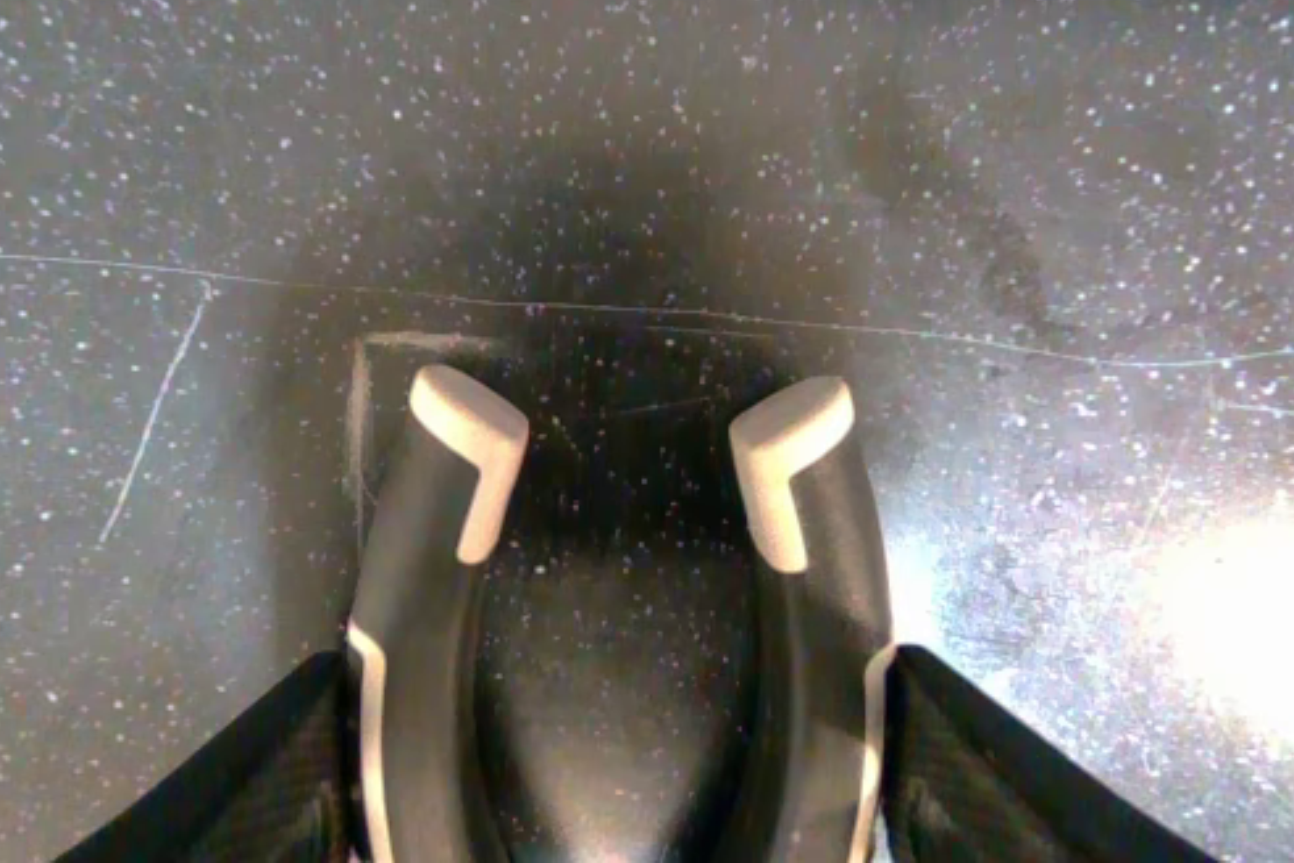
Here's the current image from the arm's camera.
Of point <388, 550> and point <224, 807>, point <224, 807> is higher.
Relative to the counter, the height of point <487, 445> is 17 millimetres.
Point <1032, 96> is 0 millimetres above the counter.
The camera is 96 millimetres above the counter.
